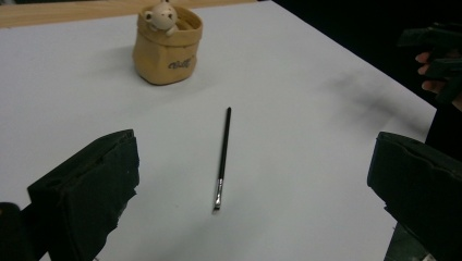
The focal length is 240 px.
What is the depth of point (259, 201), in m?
0.245
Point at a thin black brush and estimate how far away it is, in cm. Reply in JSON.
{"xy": [223, 157], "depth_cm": 26.6}
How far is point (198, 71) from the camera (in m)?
0.359
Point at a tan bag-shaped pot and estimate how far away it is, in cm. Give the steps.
Position in the image: (167, 48)
Edges: (136, 39), (197, 47)
Size in pixels = √((197 − 136)² + (47 − 39)²) = 62 px
Physical size ≈ 7.3 cm
Distance from the camera = focal length × physical size / size in pixels = 240 × 7.3 / 62 = 28.3 cm
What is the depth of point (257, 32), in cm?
51.1
